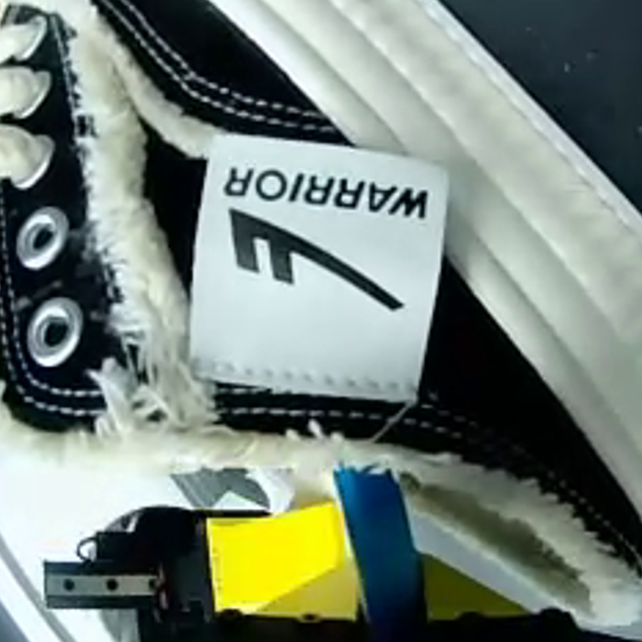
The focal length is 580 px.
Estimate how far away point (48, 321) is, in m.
0.084
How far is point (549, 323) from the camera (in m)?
0.083
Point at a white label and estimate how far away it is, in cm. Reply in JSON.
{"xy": [318, 271], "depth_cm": 8.0}
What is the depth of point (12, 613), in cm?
238.5
